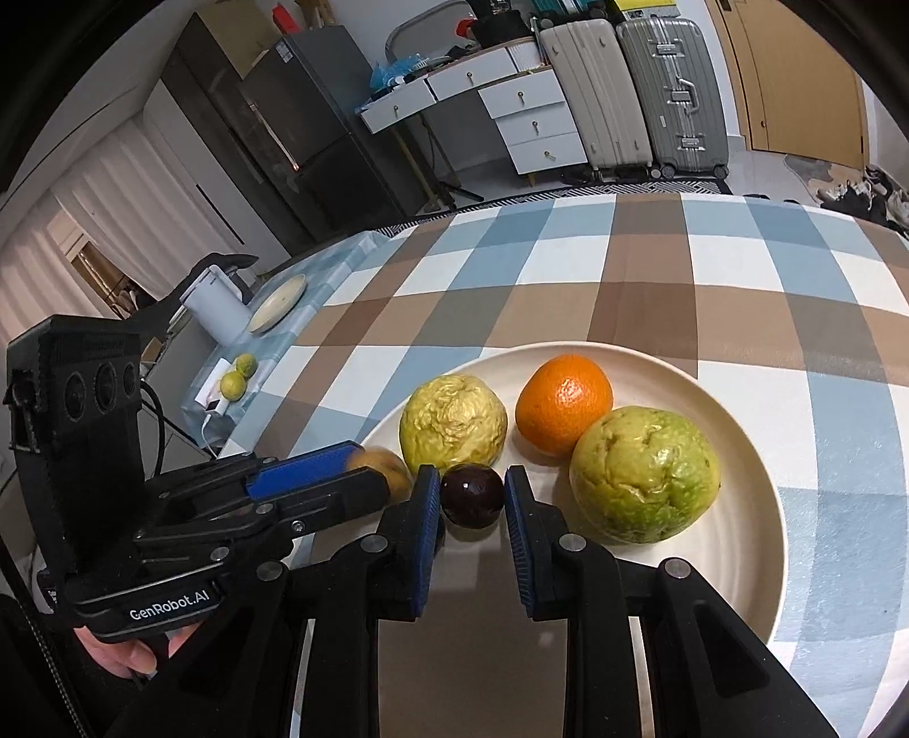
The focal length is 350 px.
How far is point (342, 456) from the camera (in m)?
0.153
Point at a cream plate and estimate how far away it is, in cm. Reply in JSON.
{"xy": [279, 303], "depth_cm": 74.2}
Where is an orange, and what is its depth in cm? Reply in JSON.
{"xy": [569, 393], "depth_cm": 12.6}
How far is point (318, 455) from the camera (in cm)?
15.1
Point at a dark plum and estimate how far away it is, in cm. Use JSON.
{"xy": [471, 495], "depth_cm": 11.9}
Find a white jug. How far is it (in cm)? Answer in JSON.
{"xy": [213, 298], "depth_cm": 77.8}
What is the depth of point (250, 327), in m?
0.737
